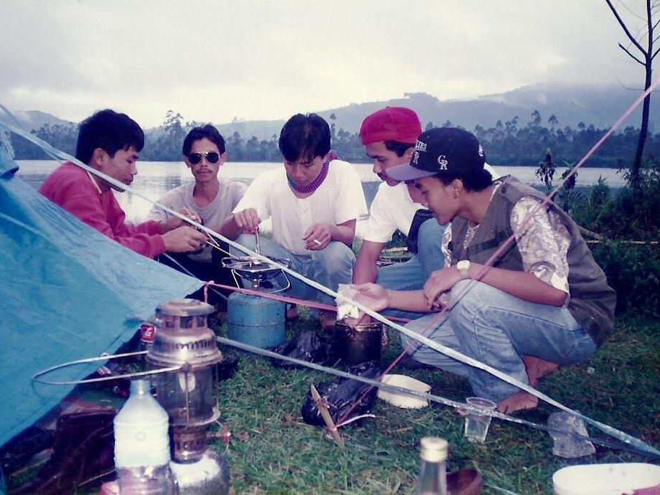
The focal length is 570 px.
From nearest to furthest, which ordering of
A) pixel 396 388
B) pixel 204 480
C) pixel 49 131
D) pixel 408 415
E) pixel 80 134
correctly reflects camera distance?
pixel 204 480
pixel 396 388
pixel 408 415
pixel 80 134
pixel 49 131

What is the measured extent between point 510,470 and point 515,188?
1193mm

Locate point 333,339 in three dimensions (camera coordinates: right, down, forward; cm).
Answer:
(2, 53, 331)

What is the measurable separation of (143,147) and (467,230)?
2012mm

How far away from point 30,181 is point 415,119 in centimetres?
233

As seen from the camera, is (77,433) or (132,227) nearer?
(77,433)

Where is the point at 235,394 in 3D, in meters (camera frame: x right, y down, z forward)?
(-0.48, 0.74, 2.90)

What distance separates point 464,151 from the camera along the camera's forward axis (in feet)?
8.42

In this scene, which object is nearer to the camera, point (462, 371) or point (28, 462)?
point (28, 462)

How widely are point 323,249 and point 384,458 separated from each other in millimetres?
1922

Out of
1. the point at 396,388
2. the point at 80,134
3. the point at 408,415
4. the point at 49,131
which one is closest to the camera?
the point at 396,388

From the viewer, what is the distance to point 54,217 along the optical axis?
7.94ft

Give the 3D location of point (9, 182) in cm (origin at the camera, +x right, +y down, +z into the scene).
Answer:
(-130, -26, 233)

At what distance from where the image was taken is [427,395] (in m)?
2.23

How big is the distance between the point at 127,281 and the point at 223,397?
85 cm

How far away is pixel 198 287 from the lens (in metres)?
2.49

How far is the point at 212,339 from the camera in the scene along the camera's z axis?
1.88 m

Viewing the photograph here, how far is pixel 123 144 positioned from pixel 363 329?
1.75 meters

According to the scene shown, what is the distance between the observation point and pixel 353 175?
4301 millimetres

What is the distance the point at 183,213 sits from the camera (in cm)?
395

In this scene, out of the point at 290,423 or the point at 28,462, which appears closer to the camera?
the point at 28,462

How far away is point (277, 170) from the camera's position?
4.42 metres

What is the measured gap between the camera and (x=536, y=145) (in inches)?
361
